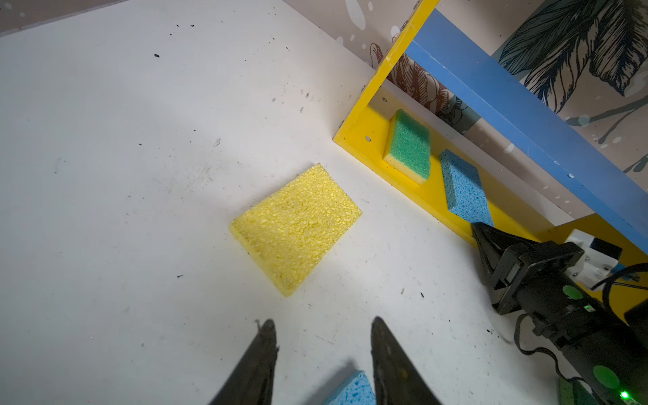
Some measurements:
Q1. After swapping the green sponge located at (408, 141) with the yellow sponge located at (291, 228), is the green sponge located at (408, 141) on the left or right side of the yellow sponge located at (291, 228), as seen by the camera?
A1. Left.

Q2. Were the blue sponge located at (464, 191) exchanged with an item placed at the very middle of the picture, in which direction, right or left, would the item be carried?
A2. Right.

Q3. To stretch a string straight from the camera to one object, which needs the longer string, the yellow sponge located at (291, 228) or the green sponge located at (408, 141)?
A3. The green sponge.

Q4. Is it false that the blue sponge located at (464, 191) is closer to the camera than the yellow sponge located at (291, 228)?
A4. Yes.

Q5. If the blue sponge located at (464, 191) were moved to the opposite side of the gripper, would it then be to the left of the gripper from the camera's view?
A5. Yes.

Q6. Sliding the yellow sponge located at (291, 228) away from the green sponge located at (408, 141)? Push it left or right, as the camera sees it?
A6. Left.

